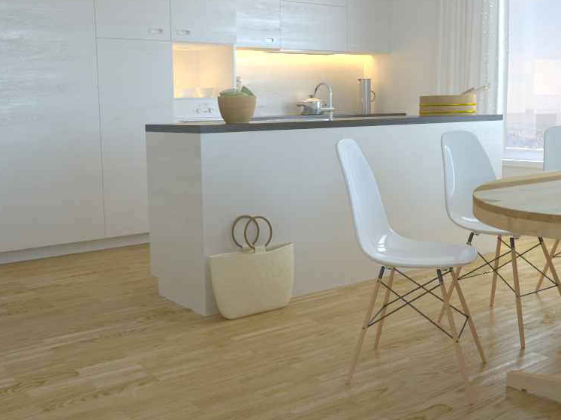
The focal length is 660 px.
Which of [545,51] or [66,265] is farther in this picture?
[545,51]

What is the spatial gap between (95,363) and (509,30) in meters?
4.61

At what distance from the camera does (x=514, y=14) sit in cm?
568

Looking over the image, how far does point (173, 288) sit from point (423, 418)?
1715mm

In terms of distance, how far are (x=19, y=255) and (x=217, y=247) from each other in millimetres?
1967

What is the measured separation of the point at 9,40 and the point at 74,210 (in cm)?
124

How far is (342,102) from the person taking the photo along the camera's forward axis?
22.6 ft

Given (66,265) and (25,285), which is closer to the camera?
(25,285)

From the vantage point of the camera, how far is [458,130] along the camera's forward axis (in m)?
3.26

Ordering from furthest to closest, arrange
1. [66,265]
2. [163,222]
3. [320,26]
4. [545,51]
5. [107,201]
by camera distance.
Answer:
[320,26], [545,51], [107,201], [66,265], [163,222]

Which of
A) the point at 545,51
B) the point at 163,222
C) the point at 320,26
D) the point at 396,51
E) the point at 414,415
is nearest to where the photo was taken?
the point at 414,415

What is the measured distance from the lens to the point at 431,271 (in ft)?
13.7

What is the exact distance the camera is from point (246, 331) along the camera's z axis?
3096 mm

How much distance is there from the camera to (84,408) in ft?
7.57

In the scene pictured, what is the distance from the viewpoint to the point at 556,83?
17.9 ft

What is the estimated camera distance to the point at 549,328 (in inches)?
122

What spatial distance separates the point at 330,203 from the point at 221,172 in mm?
754

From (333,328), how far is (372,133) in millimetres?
1274

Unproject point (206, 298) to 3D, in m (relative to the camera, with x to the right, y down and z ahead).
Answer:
(-0.37, 0.44, 3.30)

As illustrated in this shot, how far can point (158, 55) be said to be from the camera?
4.94 metres

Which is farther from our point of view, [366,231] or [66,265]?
[66,265]

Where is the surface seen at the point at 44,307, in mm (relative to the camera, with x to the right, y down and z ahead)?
(-1247, 518, 3477)

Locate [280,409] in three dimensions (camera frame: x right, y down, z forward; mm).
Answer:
(-1, 681, 2301)
